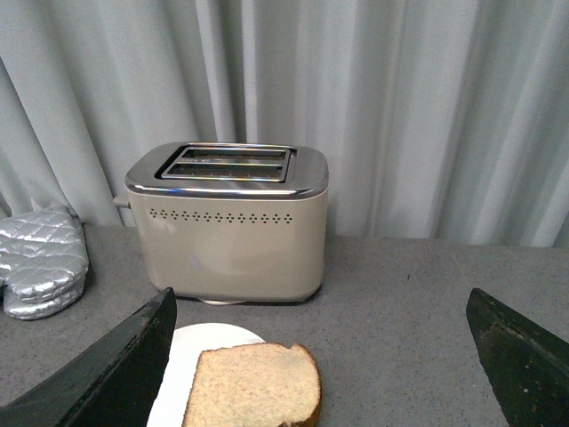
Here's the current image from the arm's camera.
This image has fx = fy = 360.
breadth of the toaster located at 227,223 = 0.234 metres
